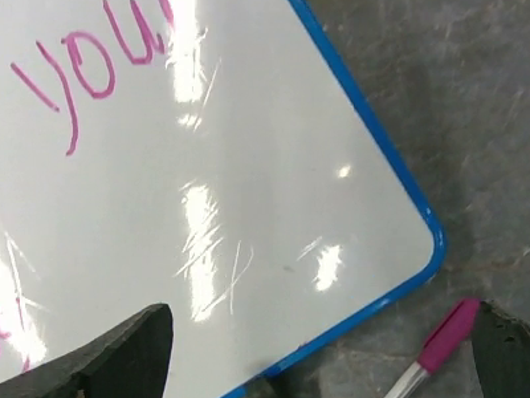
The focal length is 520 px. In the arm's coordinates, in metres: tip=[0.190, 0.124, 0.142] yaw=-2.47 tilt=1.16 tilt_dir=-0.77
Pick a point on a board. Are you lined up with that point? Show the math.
Board: pixel (139, 120)
Going straight down, the gripper lands at: (398, 354)
Error right in the image ≈ -0.087 m
Error up in the image ≈ 0.092 m
Image right, in the arm's axes = (cos(yaw), sin(yaw)) = (cos(-2.47), sin(-2.47)) = (-0.783, -0.622)
Image up, in the arm's axes = (-sin(yaw), cos(yaw)) = (0.622, -0.783)
Move = error right × image right + error up × image up = -0.087 × (-0.783, -0.622) + 0.092 × (0.622, -0.783) = (0.125, -0.018) m
Goal = tip + move = (0.190, 0.124) + (0.125, -0.018) = (0.315, 0.106) m
Distance to move = √(0.125² + (-0.018)²) = 0.126 m
Lined up (within 0.02 m)? 0.126 ≥ 0.02, so no
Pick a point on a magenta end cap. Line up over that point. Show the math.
Magenta end cap: pixel (457, 325)
Going straight down, the gripper lands at: (398, 354)
Error right in the image ≈ 0.033 m
Error up in the image ≈ 0.012 m
Image right, in the arm's axes = (cos(yaw), sin(yaw)) = (cos(-2.47), sin(-2.47)) = (-0.783, -0.622)
Image up, in the arm's axes = (-sin(yaw), cos(yaw)) = (0.622, -0.783)
Move = error right × image right + error up × image up = 0.033 × (-0.783, -0.622) + 0.012 × (0.622, -0.783) = (-0.018, -0.030) m
Goal = tip + move = (0.190, 0.124) + (-0.018, -0.030) = (0.172, 0.094) m
Distance to move = √((-0.018)² + (-0.030)²) = 0.035 m
Lined up to begin with (within 0.02 m)? 0.035 ≥ 0.02, so no
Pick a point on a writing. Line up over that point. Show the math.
Writing: pixel (81, 63)
Going straight down, the gripper lands at: (398, 354)
Error right in the image ≈ -0.103 m
Error up in the image ≈ 0.110 m
Image right, in the arm's axes = (cos(yaw), sin(yaw)) = (cos(-2.47), sin(-2.47)) = (-0.783, -0.622)
Image up, in the arm's axes = (-sin(yaw), cos(yaw)) = (0.622, -0.783)
Move = error right × image right + error up × image up = -0.103 × (-0.783, -0.622) + 0.110 × (0.622, -0.783) = (0.149, -0.022) m
Goal = tip + move = (0.190, 0.124) + (0.149, -0.022) = (0.339, 0.102) m
Distance to move = √(0.149² + (-0.022)²) = 0.151 m
Lined up to begin with (within 0.02 m)? 0.151 ≥ 0.02, so no
